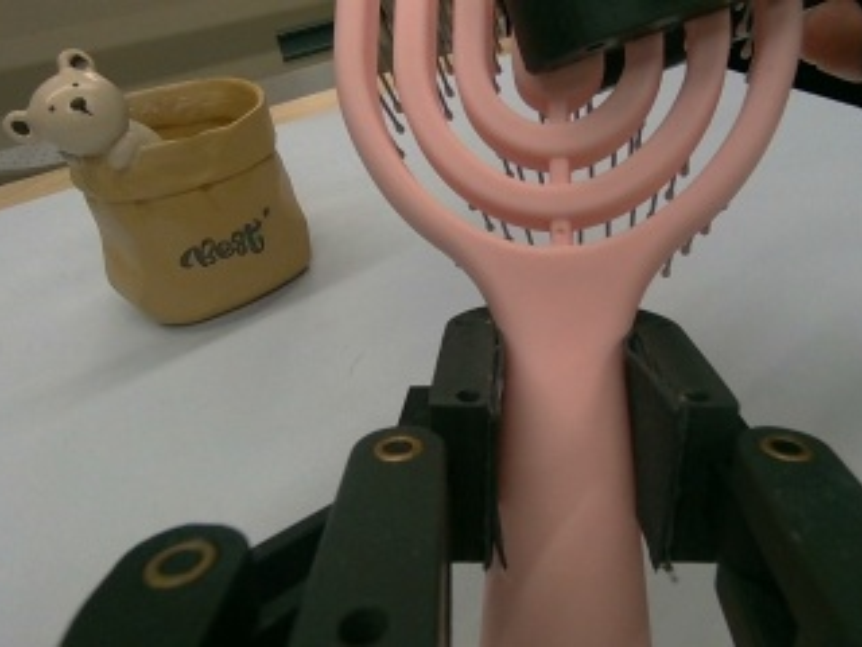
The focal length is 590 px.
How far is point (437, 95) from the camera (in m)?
0.085
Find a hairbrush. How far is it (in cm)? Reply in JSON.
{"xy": [588, 195], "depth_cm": 8.0}
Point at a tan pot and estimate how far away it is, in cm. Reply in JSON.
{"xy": [197, 217], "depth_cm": 22.3}
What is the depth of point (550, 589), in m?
0.078
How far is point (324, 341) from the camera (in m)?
0.240
